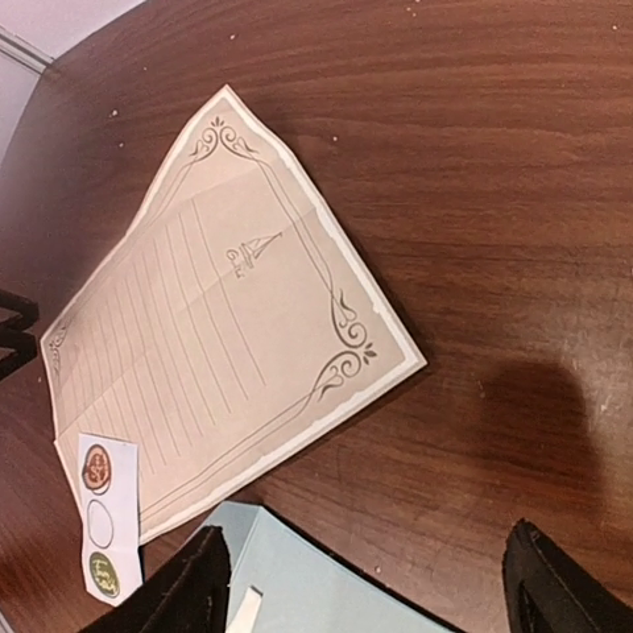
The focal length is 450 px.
What's the horizontal offset of the sheet seen at (x=235, y=330) from the tool tip in this view? Tell me briefly.
Probably 2.4 in to the left.

How far should I advance the hand so its fingertips are level with the sheet seen at (x=235, y=330)? Tell me briefly.
About 4.8 in along the axis.

